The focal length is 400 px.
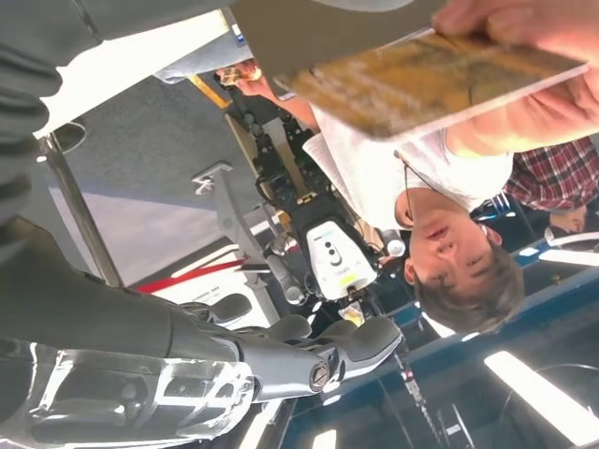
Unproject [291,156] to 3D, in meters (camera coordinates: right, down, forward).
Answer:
(-0.043, -0.368, 2.197)

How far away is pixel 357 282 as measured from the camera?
6.500 feet

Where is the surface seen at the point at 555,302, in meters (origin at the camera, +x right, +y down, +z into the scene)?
(2.265, 0.693, 3.525)

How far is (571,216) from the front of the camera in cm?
195.5

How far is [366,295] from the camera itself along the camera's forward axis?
6.962 ft

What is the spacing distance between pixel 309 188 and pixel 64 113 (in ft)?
5.411

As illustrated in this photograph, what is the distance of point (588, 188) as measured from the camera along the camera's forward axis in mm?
1874

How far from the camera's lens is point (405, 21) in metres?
0.226

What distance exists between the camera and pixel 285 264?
2212 millimetres

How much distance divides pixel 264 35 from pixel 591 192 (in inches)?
84.95

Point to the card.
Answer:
[429, 79]

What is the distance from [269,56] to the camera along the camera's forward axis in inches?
9.78

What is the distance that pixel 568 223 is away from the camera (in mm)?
1962

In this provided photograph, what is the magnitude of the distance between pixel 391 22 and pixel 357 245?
179.2 cm

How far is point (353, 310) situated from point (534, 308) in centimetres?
241.6
